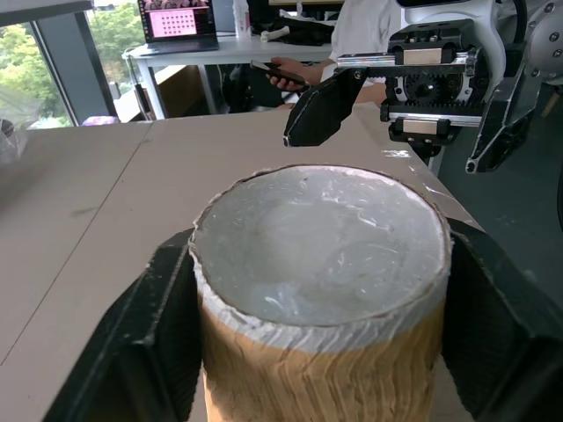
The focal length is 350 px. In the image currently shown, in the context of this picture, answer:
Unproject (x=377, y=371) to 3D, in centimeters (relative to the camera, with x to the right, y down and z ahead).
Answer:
(1.7, 2.8, 6.0)

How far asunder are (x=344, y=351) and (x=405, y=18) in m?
0.199

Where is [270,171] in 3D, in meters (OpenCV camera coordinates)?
(-0.003, -0.011, 0.093)

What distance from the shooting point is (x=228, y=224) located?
0.263 ft

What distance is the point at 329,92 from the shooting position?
17.5 cm

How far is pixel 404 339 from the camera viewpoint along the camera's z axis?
60 millimetres

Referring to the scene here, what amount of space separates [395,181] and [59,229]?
389mm

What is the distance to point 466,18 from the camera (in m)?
0.170

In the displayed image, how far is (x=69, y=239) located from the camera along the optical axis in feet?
1.160

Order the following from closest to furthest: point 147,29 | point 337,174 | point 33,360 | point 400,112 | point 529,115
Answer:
point 337,174, point 529,115, point 400,112, point 33,360, point 147,29

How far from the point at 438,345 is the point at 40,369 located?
10.62 inches

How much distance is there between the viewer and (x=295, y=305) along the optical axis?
6.3cm

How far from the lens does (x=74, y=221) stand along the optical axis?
1.240 feet

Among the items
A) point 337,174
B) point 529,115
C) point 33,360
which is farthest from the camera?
point 33,360

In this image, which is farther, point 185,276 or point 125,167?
point 125,167

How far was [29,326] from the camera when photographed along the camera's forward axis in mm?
266

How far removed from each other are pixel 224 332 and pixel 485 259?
5.2 centimetres

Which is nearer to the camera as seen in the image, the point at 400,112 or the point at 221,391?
the point at 221,391

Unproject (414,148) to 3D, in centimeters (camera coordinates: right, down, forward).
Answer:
(7.6, -3.7, 19.8)

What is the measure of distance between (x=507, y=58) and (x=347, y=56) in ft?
0.285

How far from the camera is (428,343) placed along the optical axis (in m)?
0.066

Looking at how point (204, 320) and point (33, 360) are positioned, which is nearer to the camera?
point (204, 320)
